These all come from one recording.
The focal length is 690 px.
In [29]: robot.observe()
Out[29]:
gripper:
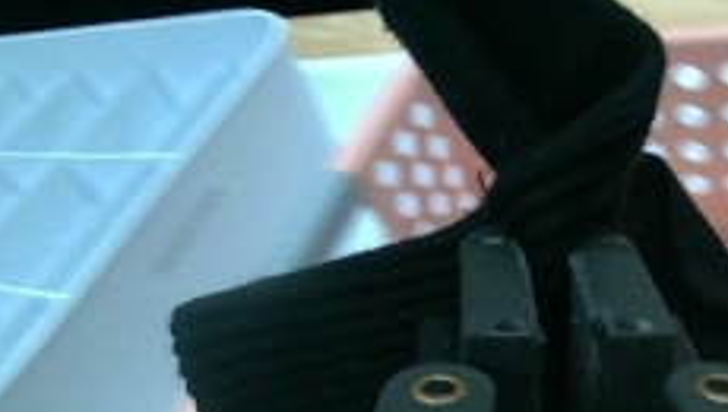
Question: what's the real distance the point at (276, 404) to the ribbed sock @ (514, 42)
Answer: Approx. 2.8 in.

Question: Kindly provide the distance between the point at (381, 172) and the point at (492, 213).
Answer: Approx. 5.4 in.

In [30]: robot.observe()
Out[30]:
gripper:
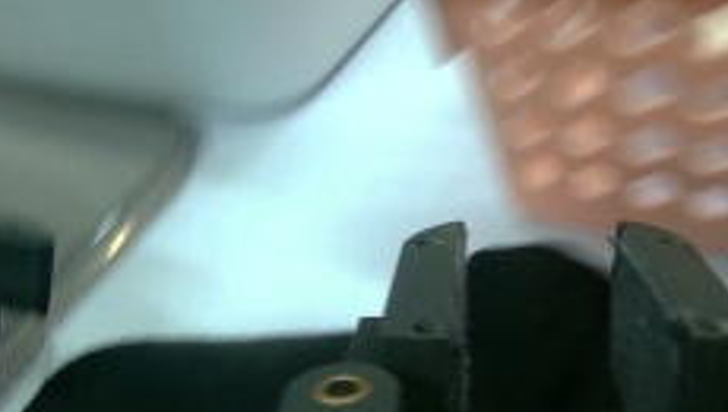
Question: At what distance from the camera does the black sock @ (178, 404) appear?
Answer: Approx. 7.4 in.

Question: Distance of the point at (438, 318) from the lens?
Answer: Approx. 2.9 in.

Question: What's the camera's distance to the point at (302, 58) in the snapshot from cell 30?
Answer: Approx. 10.3 in.

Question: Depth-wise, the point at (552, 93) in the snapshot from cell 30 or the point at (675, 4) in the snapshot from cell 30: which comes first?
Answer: The point at (675, 4) in the snapshot from cell 30.

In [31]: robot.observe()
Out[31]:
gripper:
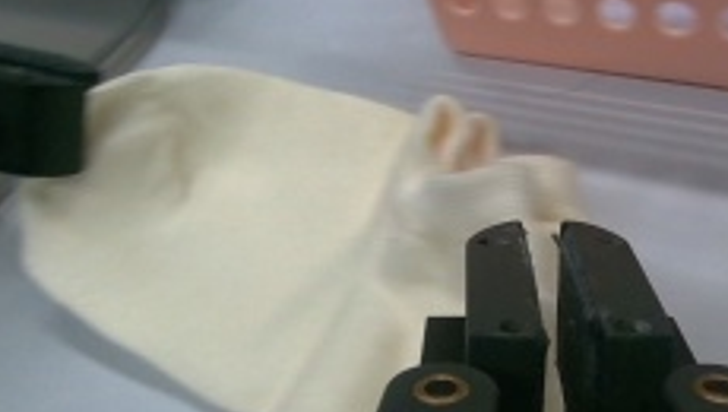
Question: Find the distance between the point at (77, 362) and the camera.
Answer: Approx. 7.4 in.

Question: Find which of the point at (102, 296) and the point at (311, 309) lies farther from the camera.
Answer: The point at (102, 296).

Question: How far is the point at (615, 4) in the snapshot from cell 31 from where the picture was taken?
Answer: Approx. 6.4 in.

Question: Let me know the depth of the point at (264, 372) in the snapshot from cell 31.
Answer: Approx. 5.9 in.

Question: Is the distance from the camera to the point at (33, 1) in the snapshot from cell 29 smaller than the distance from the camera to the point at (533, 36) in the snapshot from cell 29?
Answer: Nope.

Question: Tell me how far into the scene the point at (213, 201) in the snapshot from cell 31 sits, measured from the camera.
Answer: Approx. 7.3 in.

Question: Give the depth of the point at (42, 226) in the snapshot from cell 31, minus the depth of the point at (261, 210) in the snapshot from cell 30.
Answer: -2.2 in.

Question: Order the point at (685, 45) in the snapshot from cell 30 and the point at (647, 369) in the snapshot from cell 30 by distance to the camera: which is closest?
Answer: The point at (647, 369) in the snapshot from cell 30.

